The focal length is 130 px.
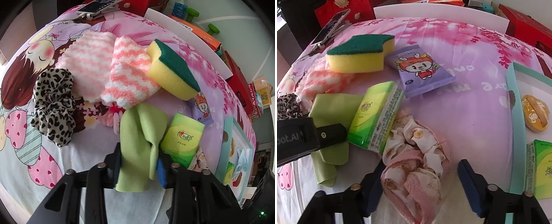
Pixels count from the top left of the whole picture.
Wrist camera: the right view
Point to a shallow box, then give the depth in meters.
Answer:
[512,86], 0.136 meters

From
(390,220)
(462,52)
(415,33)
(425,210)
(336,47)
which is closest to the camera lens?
(425,210)

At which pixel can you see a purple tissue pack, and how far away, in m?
(422, 70), 0.147 m

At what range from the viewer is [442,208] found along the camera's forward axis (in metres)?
0.093

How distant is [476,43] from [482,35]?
48mm

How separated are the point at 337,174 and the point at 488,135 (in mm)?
169

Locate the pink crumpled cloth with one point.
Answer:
(418,168)

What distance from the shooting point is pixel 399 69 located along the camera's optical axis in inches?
5.96

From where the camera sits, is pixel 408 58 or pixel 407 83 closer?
pixel 407 83

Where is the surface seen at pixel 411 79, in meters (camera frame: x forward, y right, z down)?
(0.143, -0.003, -0.035)

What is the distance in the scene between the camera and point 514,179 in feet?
0.292

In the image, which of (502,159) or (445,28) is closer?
(502,159)

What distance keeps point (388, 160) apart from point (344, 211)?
0.055 meters

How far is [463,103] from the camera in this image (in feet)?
0.477

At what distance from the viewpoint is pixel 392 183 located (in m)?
0.082

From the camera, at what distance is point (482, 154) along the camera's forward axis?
0.114 metres

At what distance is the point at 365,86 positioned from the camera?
0.562 feet

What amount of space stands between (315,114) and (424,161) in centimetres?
10.7

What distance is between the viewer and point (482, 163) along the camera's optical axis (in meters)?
0.109

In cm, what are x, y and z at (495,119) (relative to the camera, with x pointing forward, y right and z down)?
(13.2, 9.2, 0.6)
